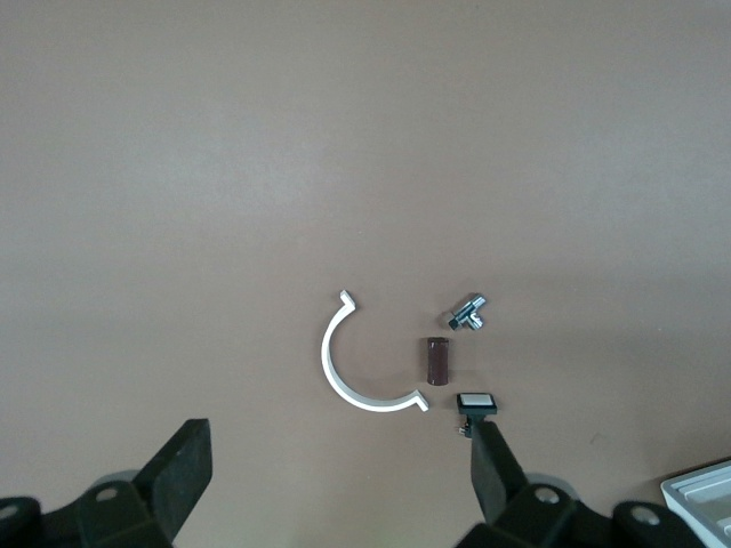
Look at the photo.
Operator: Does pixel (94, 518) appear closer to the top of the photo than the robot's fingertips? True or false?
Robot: false
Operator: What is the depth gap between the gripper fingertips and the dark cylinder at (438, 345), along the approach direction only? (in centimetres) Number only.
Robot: 42.6
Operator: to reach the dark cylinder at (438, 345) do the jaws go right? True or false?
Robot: true
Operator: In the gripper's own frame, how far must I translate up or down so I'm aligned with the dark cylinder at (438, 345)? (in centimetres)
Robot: 6.4 down
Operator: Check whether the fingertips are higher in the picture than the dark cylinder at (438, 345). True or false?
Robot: false
